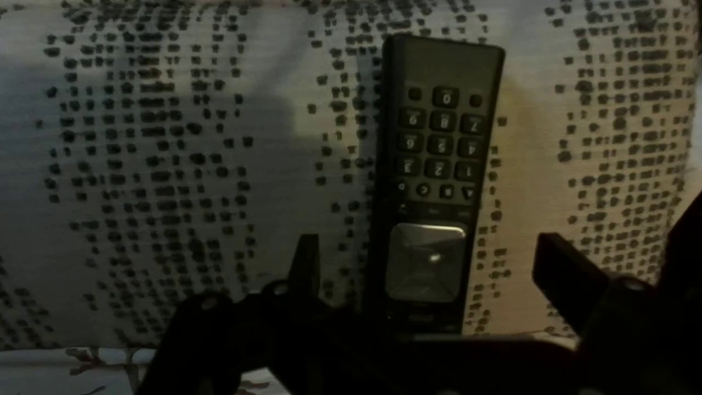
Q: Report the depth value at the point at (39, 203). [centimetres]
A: about 18.3 cm
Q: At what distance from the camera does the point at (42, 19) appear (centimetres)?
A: about 18.8 cm
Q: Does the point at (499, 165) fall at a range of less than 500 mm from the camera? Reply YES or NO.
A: YES
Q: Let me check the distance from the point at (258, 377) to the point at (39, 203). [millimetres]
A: about 134 mm
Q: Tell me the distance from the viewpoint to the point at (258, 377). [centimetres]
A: about 21.2 cm
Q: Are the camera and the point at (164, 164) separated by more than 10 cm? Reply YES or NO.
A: YES
